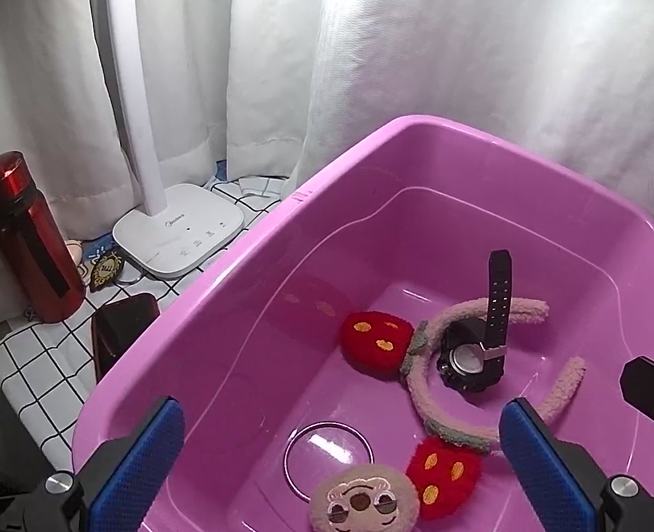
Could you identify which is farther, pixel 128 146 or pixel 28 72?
pixel 128 146

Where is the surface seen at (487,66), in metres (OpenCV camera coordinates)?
(0.144, -0.183, 0.319)

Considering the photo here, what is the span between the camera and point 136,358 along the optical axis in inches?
6.14

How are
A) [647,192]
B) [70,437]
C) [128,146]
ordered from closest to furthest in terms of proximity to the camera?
1. [647,192]
2. [70,437]
3. [128,146]

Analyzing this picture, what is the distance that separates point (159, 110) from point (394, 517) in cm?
47.0

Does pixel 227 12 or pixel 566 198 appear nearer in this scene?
pixel 566 198

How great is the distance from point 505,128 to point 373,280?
200 millimetres

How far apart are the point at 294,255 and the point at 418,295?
0.218 metres

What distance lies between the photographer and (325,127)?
0.343 metres

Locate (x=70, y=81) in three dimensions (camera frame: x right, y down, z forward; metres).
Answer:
(-0.261, -0.189, 0.321)

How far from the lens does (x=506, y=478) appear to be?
0.938 ft

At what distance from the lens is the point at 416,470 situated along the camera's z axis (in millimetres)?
271

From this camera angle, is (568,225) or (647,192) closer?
(647,192)

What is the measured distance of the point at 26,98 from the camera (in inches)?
12.70

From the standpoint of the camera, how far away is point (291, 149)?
0.531 metres

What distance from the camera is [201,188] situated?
0.521 metres

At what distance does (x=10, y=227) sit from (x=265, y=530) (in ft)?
1.135

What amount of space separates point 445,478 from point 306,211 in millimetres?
210

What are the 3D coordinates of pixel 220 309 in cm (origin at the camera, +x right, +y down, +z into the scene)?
(-5.1, 2.1, 19.1)

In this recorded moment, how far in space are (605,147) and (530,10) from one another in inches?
5.38

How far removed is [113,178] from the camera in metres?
0.431

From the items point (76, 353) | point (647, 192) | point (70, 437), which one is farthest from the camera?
point (76, 353)

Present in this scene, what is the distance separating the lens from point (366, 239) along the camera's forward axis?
0.329 meters
